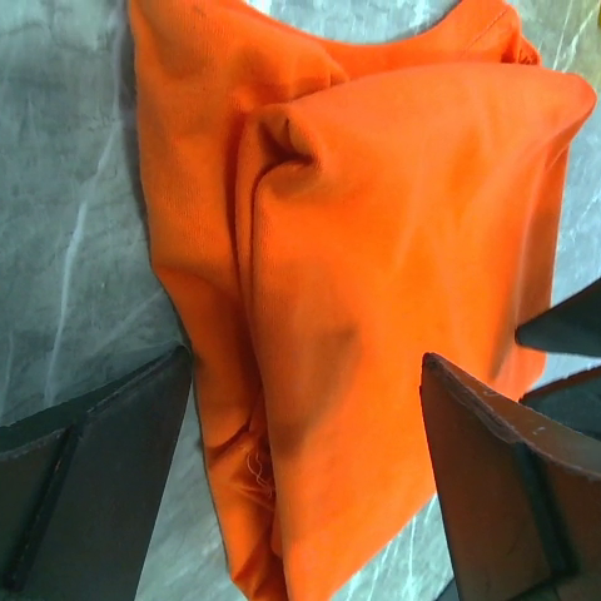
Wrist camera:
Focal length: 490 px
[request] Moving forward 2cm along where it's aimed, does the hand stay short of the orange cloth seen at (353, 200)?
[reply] yes
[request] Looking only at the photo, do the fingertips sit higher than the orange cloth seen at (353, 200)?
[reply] No.
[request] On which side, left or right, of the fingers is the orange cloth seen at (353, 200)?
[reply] Right for the orange cloth seen at (353, 200).
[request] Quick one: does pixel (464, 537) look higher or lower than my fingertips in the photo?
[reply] Pixel (464, 537) is lower in the photo.
